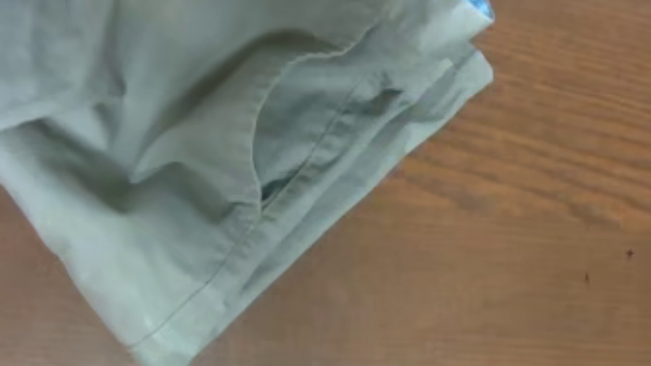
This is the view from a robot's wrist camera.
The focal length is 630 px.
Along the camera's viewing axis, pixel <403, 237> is 0.371 m out.
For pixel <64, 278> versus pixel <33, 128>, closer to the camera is pixel <33, 128>.
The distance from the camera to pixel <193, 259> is 0.304 m.
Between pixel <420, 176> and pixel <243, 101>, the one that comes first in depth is pixel <243, 101>.
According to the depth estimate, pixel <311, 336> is 0.353 m from the camera.
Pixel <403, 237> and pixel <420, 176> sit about 0.040 m from each other.
